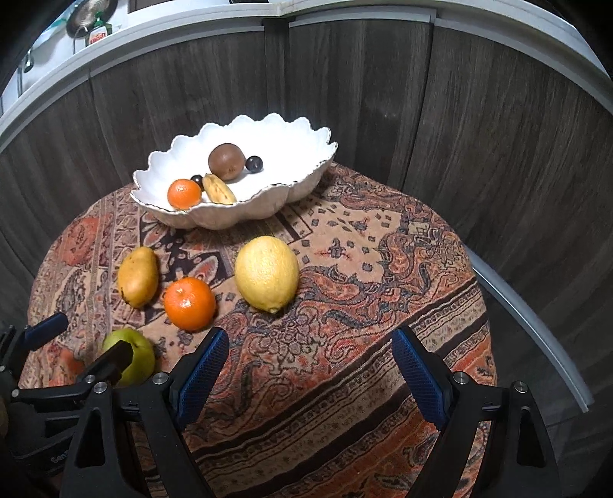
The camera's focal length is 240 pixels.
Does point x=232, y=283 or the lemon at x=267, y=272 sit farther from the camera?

I'd go with point x=232, y=283.

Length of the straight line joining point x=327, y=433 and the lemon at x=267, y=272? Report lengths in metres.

The distance is about 0.126m.

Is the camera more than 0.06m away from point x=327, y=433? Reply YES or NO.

YES

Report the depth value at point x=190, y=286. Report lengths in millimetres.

Somewhere near 176mm.

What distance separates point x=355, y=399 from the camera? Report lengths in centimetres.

Looks like 15.0cm.

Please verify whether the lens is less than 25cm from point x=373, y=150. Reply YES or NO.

NO

